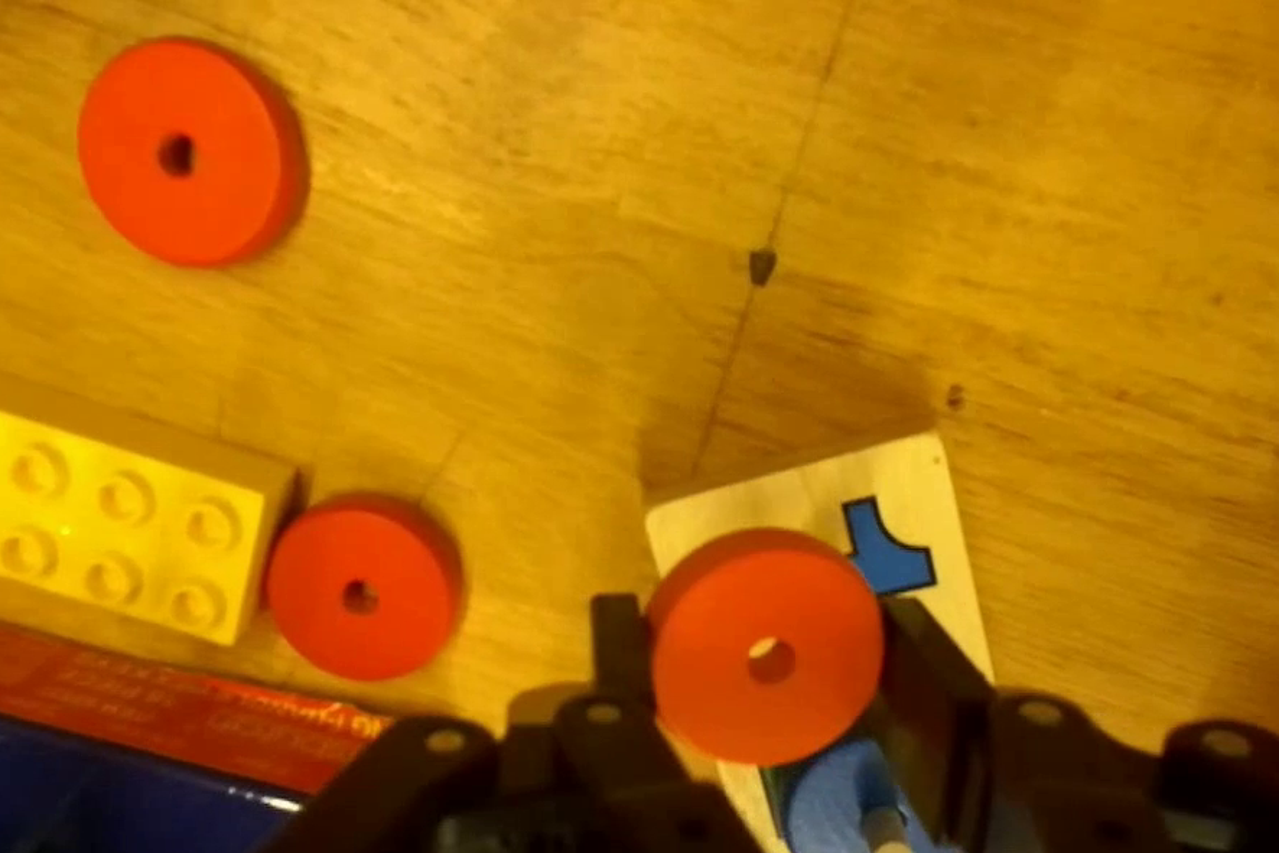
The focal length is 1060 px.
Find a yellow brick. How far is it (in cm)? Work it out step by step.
Position in the image: (80, 500)
Edge pixels: (58, 594), (114, 413)
Apparent size = √((114 − 58)² + (594 − 413)²) = 189 px
Actual size ≈ 3.5 cm
Depth = focal length × actual size / apparent size = 1060 × 3.5 / 189 = 19.6 cm
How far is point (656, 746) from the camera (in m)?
0.12
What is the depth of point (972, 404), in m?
0.19
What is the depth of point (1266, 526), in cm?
19.2
